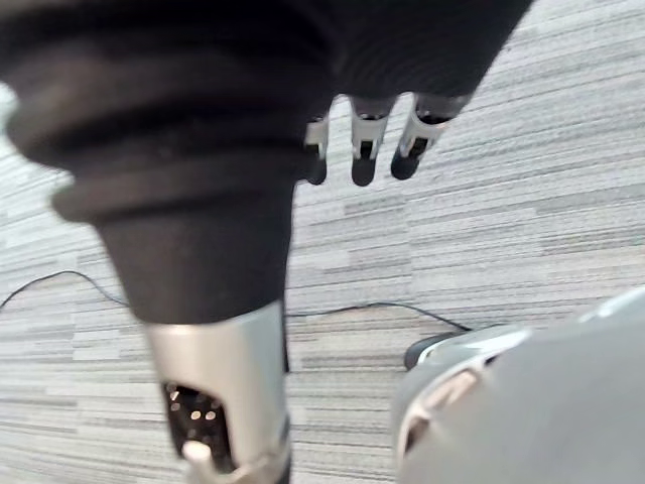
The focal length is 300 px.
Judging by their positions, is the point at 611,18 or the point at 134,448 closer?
the point at 611,18

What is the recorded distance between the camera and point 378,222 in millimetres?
626

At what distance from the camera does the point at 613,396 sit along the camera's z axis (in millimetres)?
155

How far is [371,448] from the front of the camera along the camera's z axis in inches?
22.37

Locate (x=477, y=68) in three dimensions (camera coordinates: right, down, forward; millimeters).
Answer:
(43, -49, 79)

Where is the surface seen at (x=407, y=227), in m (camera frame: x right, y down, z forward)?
(0.187, -0.053, 0.605)

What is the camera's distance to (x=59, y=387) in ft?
2.786

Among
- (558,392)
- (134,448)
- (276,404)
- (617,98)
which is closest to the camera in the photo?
(276,404)

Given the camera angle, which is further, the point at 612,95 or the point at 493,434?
the point at 612,95

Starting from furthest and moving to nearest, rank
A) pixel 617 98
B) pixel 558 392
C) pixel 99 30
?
pixel 617 98 > pixel 558 392 > pixel 99 30

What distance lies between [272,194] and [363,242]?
1.939 ft

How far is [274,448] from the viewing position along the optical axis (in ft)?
0.201

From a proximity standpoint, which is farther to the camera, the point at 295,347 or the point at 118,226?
the point at 295,347

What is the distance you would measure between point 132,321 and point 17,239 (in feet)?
2.051

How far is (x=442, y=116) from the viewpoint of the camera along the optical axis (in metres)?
0.124

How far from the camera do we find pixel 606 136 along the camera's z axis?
1.689 feet

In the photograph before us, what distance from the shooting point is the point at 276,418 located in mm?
61

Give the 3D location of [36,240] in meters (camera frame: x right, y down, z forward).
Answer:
(-0.908, -0.044, 0.973)

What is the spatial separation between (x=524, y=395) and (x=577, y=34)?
0.717 m

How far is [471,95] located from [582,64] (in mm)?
690

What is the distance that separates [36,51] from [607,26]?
0.864 meters

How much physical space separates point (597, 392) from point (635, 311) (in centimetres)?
13.1

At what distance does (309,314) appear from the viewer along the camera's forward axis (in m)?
0.647
